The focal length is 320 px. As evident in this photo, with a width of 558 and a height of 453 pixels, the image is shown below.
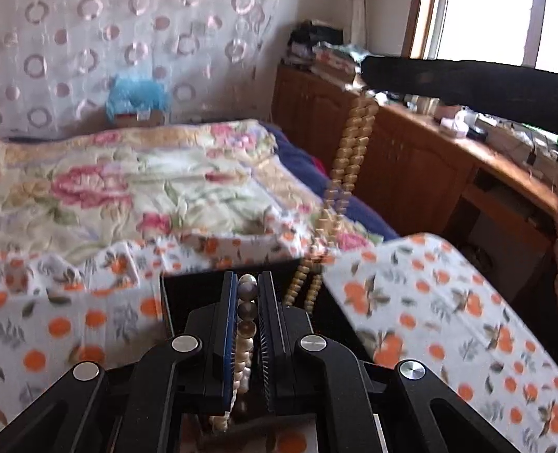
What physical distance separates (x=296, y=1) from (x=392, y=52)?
0.758 m

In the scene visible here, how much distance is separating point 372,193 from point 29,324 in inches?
63.06

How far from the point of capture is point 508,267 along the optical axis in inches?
51.80

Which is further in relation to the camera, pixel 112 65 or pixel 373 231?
pixel 112 65

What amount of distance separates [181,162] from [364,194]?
3.269ft

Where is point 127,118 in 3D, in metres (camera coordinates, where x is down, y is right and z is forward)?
(-0.596, -0.836, 1.557)

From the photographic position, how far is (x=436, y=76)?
0.108 meters

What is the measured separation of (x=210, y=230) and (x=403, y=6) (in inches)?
71.65

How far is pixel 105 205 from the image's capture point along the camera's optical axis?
0.801 meters

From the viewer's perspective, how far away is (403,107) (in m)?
1.507

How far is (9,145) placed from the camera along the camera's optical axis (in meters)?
0.881

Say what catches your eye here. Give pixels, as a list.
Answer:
- pearl string (246,316)

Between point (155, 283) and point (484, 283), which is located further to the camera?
point (484, 283)

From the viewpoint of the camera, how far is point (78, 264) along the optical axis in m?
0.598

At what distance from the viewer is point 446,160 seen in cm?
122.2

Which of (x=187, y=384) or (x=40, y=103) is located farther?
(x=40, y=103)

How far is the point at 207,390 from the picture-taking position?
6.9 centimetres

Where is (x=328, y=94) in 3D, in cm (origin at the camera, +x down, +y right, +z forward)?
(-76.2, 30.3, 173.7)
